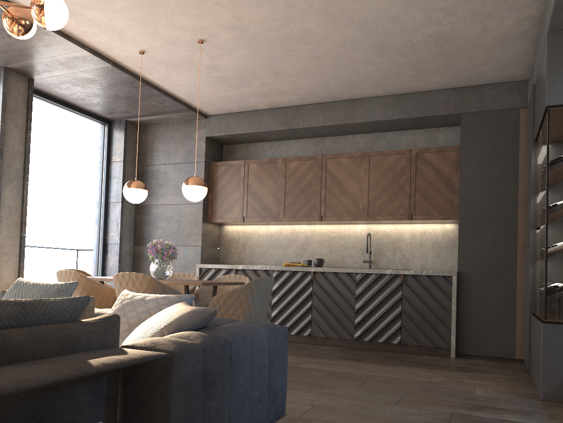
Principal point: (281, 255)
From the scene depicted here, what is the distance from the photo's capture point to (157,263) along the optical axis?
4602 mm

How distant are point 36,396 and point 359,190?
5.08m

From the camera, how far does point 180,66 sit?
525cm

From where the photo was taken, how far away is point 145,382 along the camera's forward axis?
5.88ft

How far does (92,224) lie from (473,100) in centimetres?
521

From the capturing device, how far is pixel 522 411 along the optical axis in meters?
3.25

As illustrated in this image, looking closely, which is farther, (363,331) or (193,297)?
(363,331)

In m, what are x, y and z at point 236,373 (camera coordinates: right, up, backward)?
(-0.20, -0.52, -2.18)

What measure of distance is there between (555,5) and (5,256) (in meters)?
5.60

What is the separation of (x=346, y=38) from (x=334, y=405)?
3261 millimetres

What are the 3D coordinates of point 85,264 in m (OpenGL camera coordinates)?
(-2.74, -0.12, -6.78)

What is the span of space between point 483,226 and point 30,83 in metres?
5.38

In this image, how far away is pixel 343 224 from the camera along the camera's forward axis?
6.52 metres

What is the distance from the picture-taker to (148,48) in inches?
190

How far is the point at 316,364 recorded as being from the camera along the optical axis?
15.3ft

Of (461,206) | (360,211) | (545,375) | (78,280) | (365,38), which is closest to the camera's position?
(545,375)

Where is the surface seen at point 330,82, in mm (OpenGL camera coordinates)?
(561, 1976, -5533)

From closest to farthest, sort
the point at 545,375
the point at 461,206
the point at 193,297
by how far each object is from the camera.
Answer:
the point at 193,297 → the point at 545,375 → the point at 461,206

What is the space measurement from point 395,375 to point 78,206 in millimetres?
4774

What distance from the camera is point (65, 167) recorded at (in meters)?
6.43

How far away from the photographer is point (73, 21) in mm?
4348

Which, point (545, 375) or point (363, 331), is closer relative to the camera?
point (545, 375)

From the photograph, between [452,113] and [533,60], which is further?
[452,113]
